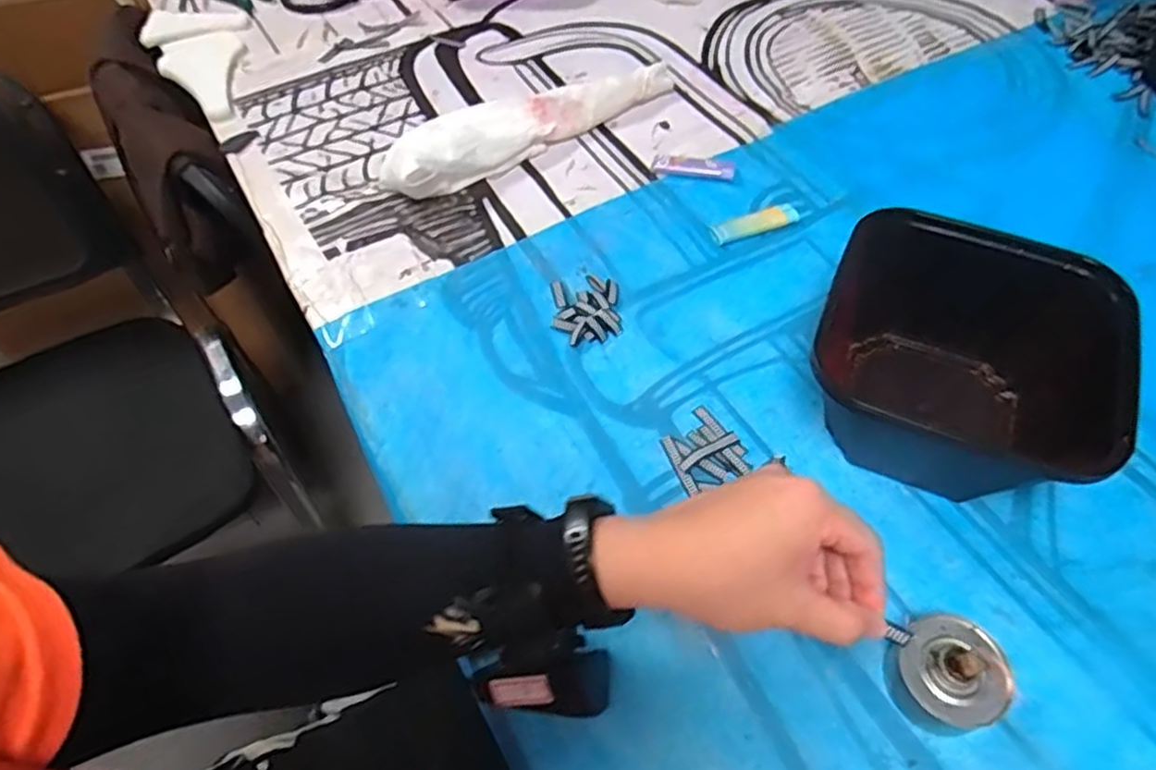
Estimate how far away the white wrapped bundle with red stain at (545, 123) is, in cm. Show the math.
Edges: (377, 187), (663, 63)
True size ≈ 31.6 cm
Size in the image = √((663 - 377)² + (187 - 63)²) = 312 px
Focal length ≈ 720 px
Distance from the camera = focal length × true size / size in the image = 720 × 31.6 / 312 = 72.9 cm
